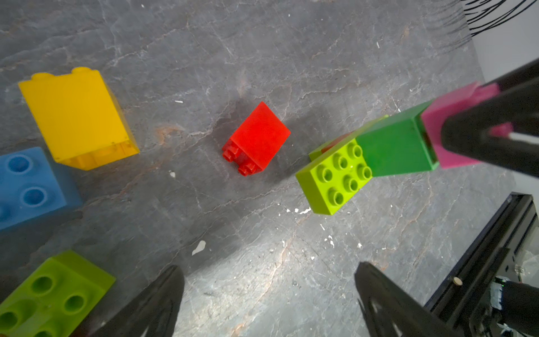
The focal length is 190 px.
### Reading the image from its top edge downward, does the lime green brick at pixel (x=49, y=304) come after the yellow brick at pixel (x=72, y=102)?
Yes.

### Taking the top-left corner as the origin, which would have the minimum y pixel coordinate, the lime green brick at pixel (x=49, y=304) or the yellow brick at pixel (x=72, y=102)?
The yellow brick.

### Suppose another picture is butted against this photo's left edge. Is the yellow brick at pixel (x=72, y=102) nearer that shared border than the opposite edge?
Yes.

### Should a hand pushing the lime green brick at pixel (x=49, y=304) toward the gripper rest on its right side, camera's view?
No.

